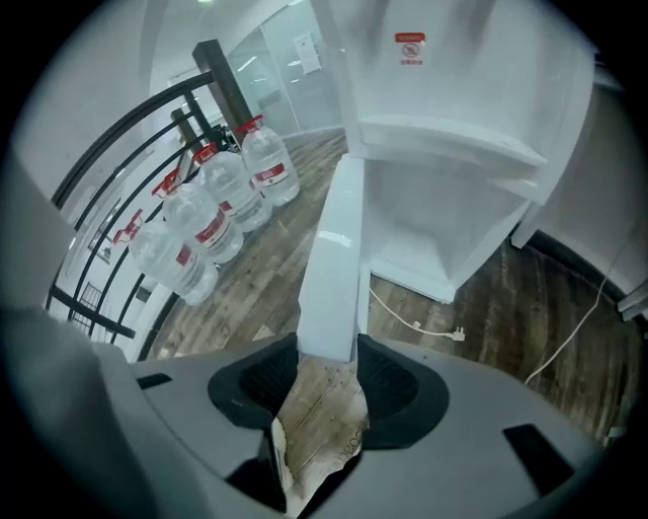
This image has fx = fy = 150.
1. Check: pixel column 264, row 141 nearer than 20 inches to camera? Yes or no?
No.
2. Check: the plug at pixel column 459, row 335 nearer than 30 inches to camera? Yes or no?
Yes.
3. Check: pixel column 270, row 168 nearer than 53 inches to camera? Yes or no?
Yes.
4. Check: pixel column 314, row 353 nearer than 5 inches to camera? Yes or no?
Yes.
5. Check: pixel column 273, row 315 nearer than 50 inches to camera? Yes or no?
Yes.
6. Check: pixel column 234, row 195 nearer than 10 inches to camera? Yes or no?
No.
